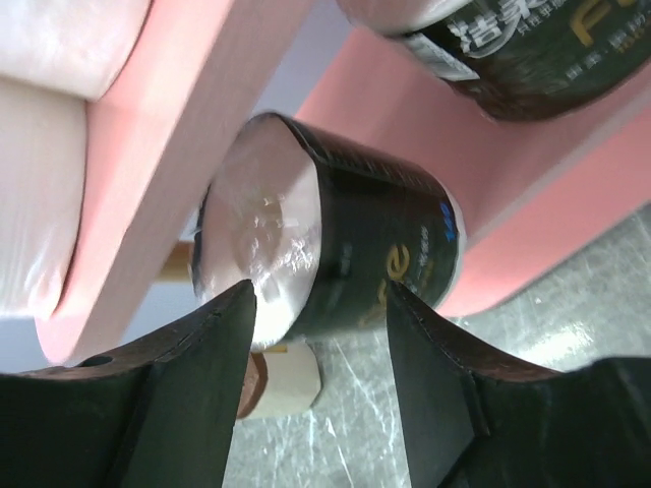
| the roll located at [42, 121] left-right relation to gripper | left |
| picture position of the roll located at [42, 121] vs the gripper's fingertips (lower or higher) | higher |
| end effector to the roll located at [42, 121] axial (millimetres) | 35 |
